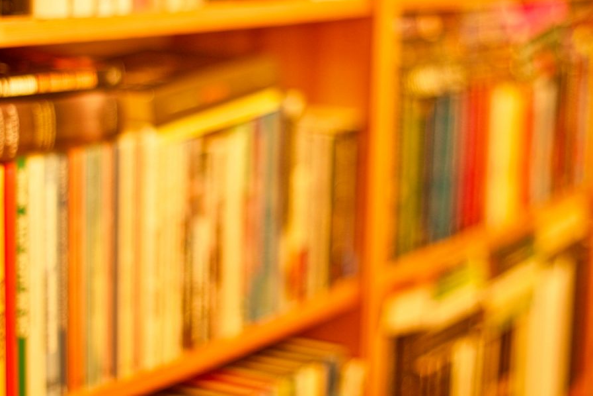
**Question:** What length does the white book at (125, 254) have? Answer in a sentence.
**Answer:** In the real world, the longest dimension of the white book at (125, 254) is about 0.6 ft.

**Question:** The orange book at (75, 276) — how long is it? Answer in a sentence.
**Answer:** The span of the orange book at (75, 276) along its longest direction is 0.6 ft.

**Question:** What distance separates the orange book at (75, 276) from the camera? Answer in a sentence.
**Answer:** The camera is separated from the orange book at (75, 276) by 3.9 ft.

